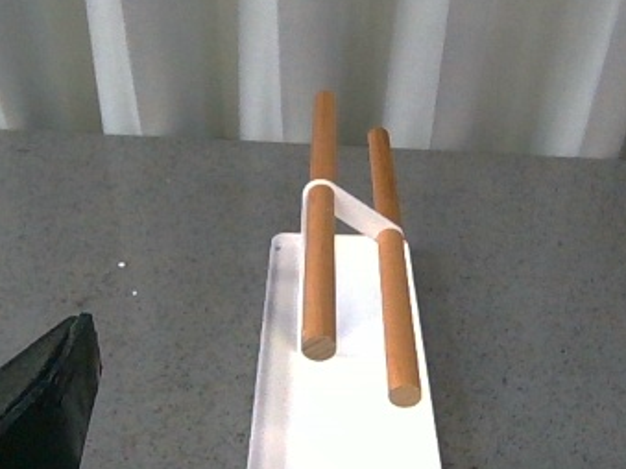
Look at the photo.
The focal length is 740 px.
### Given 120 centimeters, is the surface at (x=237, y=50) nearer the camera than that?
Yes

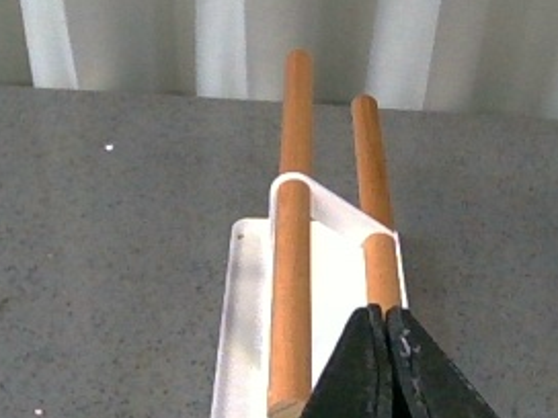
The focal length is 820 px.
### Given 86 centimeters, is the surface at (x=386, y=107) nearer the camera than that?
Yes

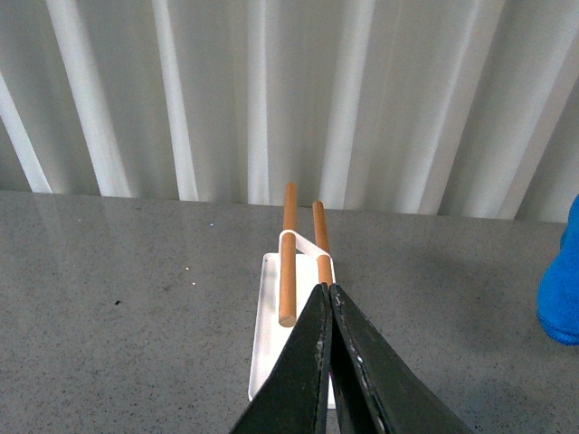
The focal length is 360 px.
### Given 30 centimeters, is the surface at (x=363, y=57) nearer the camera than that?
No

